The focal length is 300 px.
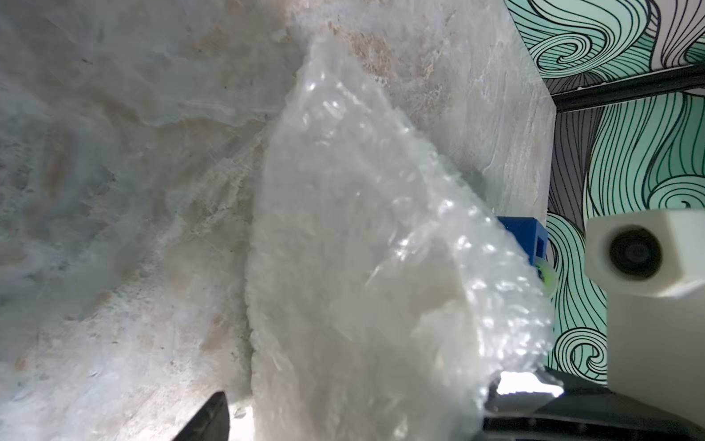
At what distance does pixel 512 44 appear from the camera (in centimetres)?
44.9

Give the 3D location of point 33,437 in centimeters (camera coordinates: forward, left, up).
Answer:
(9.2, 11.1, -7.1)

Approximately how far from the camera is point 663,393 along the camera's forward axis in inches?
4.94

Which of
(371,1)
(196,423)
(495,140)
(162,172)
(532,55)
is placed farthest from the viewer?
(532,55)

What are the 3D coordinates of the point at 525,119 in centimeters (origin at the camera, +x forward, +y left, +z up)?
(51.5, -27.8, 15.3)

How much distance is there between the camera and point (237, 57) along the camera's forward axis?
15.0 centimetres

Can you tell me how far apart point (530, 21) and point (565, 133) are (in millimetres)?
303

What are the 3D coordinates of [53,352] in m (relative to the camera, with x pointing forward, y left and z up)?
(0.097, 0.108, -0.045)

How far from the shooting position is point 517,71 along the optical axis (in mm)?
471

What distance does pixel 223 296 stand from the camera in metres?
0.144

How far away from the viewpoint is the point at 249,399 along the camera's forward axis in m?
0.154

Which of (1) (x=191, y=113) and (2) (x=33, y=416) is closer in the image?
(2) (x=33, y=416)

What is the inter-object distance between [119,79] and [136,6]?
30mm

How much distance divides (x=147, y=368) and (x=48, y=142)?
90 millimetres

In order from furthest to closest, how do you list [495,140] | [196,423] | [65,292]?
[495,140] → [65,292] → [196,423]

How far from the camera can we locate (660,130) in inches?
24.65

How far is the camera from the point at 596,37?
1.775 ft

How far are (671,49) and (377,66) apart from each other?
0.632m

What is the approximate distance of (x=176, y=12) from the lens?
0.424 feet

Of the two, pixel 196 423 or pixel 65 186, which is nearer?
pixel 196 423

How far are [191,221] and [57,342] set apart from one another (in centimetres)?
6.2

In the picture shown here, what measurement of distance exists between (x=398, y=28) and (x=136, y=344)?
0.865ft

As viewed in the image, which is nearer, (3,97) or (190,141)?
(3,97)
